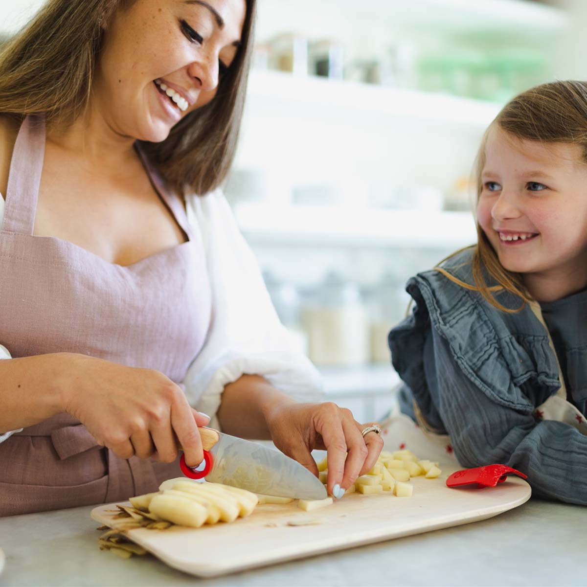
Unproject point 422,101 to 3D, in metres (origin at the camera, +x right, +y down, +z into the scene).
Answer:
(0.52, -0.78, 2.77)

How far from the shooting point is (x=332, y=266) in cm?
296

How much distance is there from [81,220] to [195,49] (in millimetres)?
319

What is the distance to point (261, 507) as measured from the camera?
802 millimetres

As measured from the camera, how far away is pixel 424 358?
45.2 inches

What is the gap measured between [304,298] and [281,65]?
93cm

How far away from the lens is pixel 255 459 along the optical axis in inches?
32.0

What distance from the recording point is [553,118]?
104cm

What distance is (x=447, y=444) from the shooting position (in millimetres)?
1182

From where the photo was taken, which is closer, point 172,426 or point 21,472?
point 172,426

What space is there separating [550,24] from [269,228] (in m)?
1.66

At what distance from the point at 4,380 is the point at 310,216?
176 centimetres

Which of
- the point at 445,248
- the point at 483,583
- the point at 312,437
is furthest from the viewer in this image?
the point at 445,248

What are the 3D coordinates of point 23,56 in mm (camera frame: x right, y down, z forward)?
(-426, -373, 1077)

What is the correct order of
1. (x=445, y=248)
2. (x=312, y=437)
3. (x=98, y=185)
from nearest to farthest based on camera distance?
(x=312, y=437) < (x=98, y=185) < (x=445, y=248)

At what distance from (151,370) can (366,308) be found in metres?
2.30

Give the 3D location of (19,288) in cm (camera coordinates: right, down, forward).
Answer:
(-37, -1, 93)

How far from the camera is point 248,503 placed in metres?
0.74

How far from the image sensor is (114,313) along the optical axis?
1000mm

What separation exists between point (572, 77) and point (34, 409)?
9.57 feet

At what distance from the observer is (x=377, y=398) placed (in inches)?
99.3

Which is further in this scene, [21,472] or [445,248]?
[445,248]
